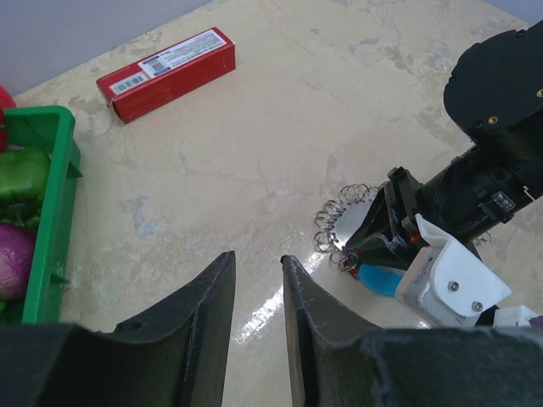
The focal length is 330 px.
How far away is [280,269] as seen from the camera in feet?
1.160

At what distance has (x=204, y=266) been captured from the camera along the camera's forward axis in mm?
348

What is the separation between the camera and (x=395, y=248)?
24.4cm

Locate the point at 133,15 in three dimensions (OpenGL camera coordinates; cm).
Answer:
(-21.7, 28.8, -49.5)

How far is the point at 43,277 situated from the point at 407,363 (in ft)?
1.036

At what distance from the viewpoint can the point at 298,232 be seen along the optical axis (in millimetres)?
376

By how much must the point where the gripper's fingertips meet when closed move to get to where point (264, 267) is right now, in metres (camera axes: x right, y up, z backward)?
(-0.005, -0.041, -0.204)

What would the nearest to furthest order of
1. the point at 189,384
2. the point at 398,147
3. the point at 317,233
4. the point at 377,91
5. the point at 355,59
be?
the point at 189,384 → the point at 317,233 → the point at 398,147 → the point at 377,91 → the point at 355,59

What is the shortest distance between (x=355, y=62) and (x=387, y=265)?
36.1 centimetres

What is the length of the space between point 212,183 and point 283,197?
3.43 inches

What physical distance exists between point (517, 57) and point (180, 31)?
19.79 inches

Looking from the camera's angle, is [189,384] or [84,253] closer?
[189,384]

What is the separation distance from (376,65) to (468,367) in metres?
0.571

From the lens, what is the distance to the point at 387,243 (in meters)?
0.253

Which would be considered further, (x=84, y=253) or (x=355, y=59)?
(x=355, y=59)

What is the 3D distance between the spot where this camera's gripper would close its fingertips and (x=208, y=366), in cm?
6.5

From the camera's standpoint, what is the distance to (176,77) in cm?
43.6

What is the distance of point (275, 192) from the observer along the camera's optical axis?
1.309ft

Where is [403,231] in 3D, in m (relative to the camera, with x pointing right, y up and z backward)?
(0.096, -0.020, -0.251)

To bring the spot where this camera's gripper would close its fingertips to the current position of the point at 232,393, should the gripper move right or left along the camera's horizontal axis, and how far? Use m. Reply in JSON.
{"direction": "left", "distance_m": 0.032}

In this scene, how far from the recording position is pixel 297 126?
453 millimetres

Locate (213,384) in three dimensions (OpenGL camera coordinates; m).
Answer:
(-0.018, -0.052, -0.095)

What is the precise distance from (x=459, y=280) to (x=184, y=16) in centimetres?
57.8

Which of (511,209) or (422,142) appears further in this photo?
(422,142)

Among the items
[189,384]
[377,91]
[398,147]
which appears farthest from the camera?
[377,91]

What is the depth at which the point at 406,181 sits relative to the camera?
0.280m

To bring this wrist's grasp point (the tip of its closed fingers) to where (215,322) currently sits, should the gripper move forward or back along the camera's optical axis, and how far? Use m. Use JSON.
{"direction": "back", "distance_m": 0.052}
